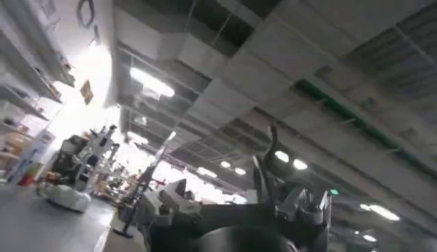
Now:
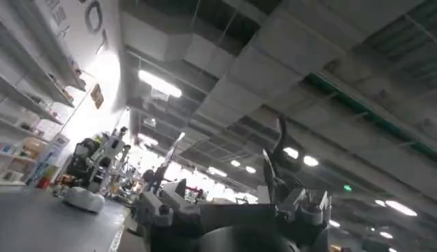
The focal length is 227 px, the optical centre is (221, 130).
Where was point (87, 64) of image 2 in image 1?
[77, 59]
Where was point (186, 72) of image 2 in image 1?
[178, 71]
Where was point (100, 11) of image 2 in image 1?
[93, 6]
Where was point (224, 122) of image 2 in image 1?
[216, 123]
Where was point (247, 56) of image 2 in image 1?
[240, 59]
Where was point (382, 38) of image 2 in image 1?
[372, 48]
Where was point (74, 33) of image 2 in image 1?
[64, 27]
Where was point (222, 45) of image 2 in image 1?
[216, 47]
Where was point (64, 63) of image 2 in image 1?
[53, 57]
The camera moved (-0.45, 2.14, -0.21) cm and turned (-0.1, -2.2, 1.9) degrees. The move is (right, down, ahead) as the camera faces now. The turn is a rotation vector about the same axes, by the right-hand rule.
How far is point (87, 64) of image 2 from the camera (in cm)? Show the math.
In image 1: (77, 59)
Lens distortion: small
Without the rotation = (77, 59) rotated by (0.1, 2.2, -1.9) degrees = (87, 65)
Shift in y = 65 − 64 = 1 px, too small to triangulate
Depth by eye ≈ 411.1 cm
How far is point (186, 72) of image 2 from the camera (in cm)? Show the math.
In image 1: (178, 71)
Lens distortion: small
Without the rotation = (178, 71) rotated by (0.1, 2.2, -1.9) degrees = (185, 72)
Shift in x = 185 − 186 = -1 px, too small to triangulate
Depth by eye ≈ 618.9 cm
